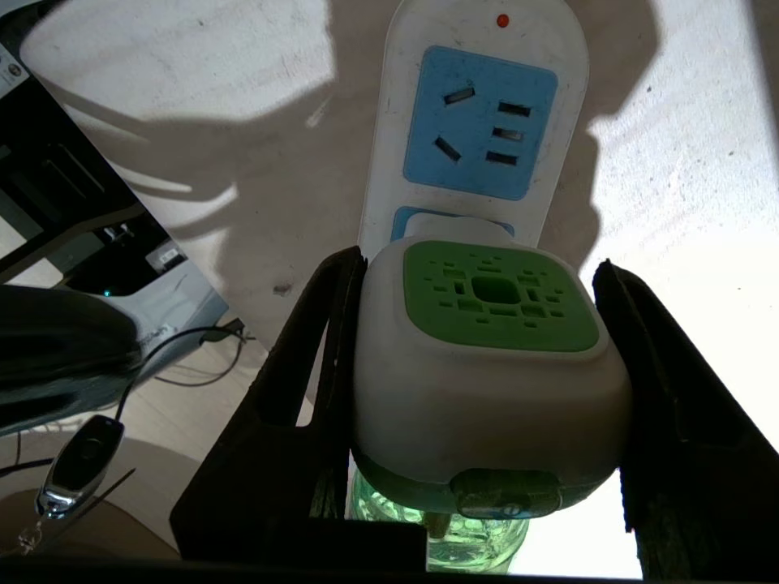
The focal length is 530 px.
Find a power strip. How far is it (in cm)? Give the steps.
Location: (485, 66)
Endpoints: (377, 117), (568, 143)
Span in pixels = √((568 − 377)² + (143 − 117)²) = 193 px
True span ≈ 6.0 cm
Distance = focal length × true span / span in pixels = 530 × 6.0 / 193 = 16.5 cm
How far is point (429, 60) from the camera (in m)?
0.15
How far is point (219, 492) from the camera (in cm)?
6.4
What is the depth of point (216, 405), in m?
1.26
